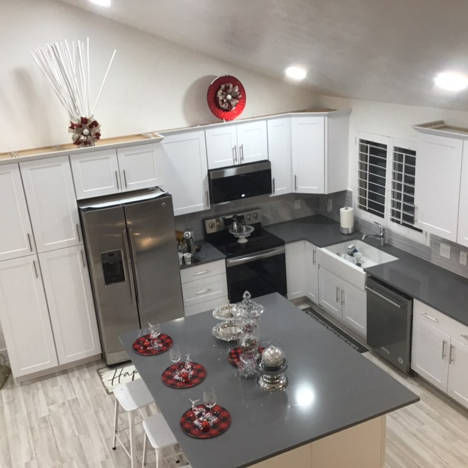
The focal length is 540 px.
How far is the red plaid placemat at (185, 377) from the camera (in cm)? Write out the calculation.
Edge pixels: (161, 376), (206, 374)
Actual span ≈ 28.8 cm
Span in the image = sqrt((206 - 161)^2 + (376 - 374)^2) = 45 px
Distance = focal length * actual span / span in the image = 540 * 28.8 / 45 = 345.6 cm
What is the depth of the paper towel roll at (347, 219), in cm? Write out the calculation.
Edge pixels: (346, 206), (346, 234)
Actual span ≈ 29.1 cm
Span in the image = 234 - 206 = 28 px
Distance = focal length * actual span / span in the image = 540 * 29.1 / 28 = 561.2 cm
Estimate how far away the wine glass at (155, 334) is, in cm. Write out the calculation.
Edge pixels: (154, 323), (155, 349)
Actual span ≈ 19.1 cm
Span in the image = sqrt((155 - 154)^2 + (349 - 323)^2) = 26 px
Distance = focal length * actual span / span in the image = 540 * 19.1 / 26 = 396.7 cm
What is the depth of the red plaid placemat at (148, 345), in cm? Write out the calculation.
Edge pixels: (132, 346), (172, 344)
Actual span ≈ 29.2 cm
Span in the image = sqrt((172 - 132)^2 + (346 - 344)^2) = 40 px
Distance = focal length * actual span / span in the image = 540 * 29.2 / 40 = 394.2 cm
